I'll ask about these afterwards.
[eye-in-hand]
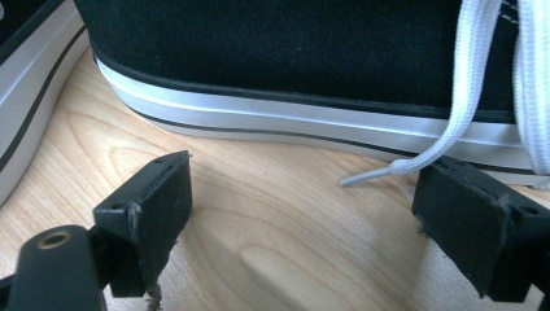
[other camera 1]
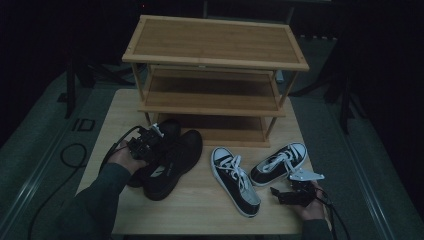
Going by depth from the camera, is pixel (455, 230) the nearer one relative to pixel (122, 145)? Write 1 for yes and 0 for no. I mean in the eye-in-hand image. 1
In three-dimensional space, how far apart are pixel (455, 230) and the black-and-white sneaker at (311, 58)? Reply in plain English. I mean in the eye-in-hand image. Close to 5.8 centimetres.
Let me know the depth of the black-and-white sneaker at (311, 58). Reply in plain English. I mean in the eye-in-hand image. Estimated at 7.6 centimetres.
